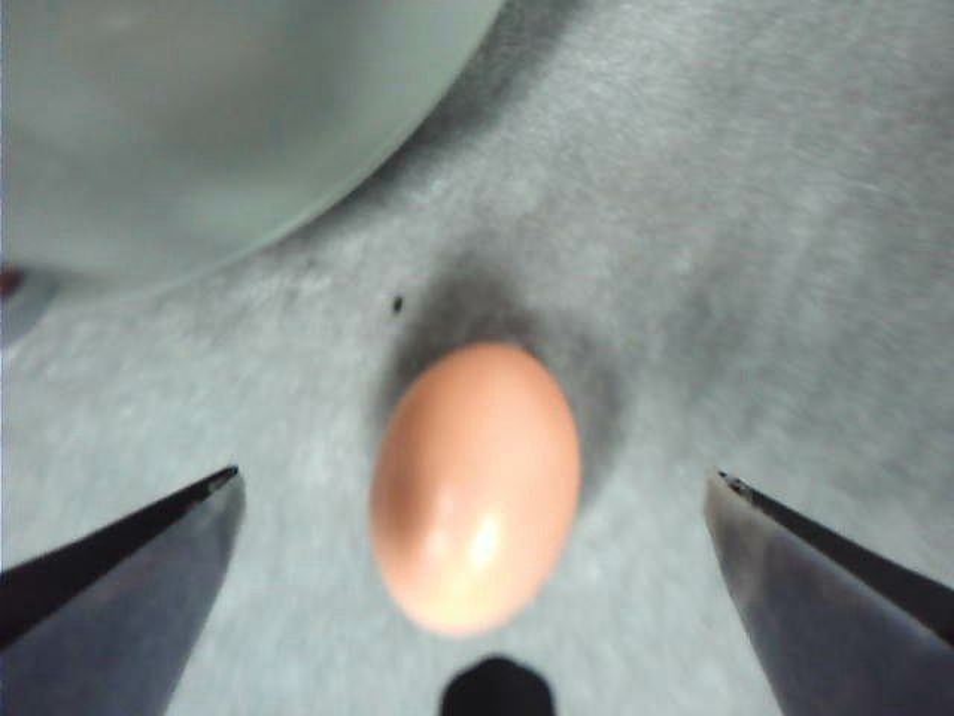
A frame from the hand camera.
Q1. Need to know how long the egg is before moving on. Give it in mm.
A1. about 60 millimetres

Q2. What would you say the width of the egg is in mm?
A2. about 42 millimetres

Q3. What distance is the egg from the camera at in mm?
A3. about 128 millimetres

